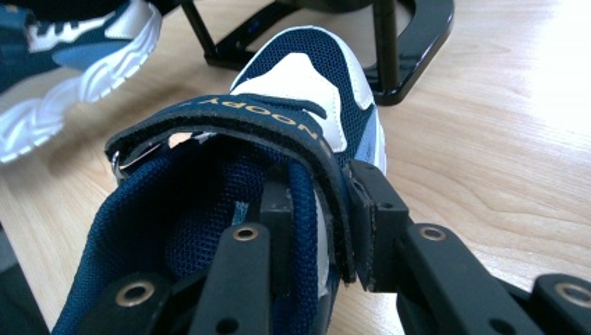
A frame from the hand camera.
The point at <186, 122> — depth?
approx. 7.9 centimetres
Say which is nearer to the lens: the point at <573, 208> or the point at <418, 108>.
the point at <573, 208>
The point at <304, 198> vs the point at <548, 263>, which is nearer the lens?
the point at <304, 198>
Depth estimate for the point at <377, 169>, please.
approx. 9.5 centimetres
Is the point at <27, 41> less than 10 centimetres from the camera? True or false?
false
